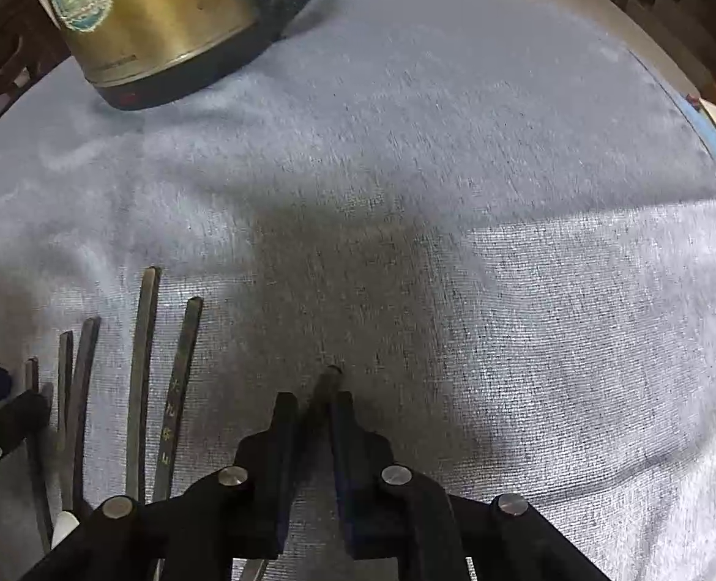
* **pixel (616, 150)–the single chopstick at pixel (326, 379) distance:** 19cm
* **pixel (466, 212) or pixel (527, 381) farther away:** pixel (466, 212)
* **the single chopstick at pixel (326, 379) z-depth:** 12cm
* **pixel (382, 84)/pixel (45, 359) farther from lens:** pixel (382, 84)
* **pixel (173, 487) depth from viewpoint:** 11cm
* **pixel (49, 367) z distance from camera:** 13cm
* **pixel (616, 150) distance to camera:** 16cm
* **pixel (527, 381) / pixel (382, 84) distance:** 16cm
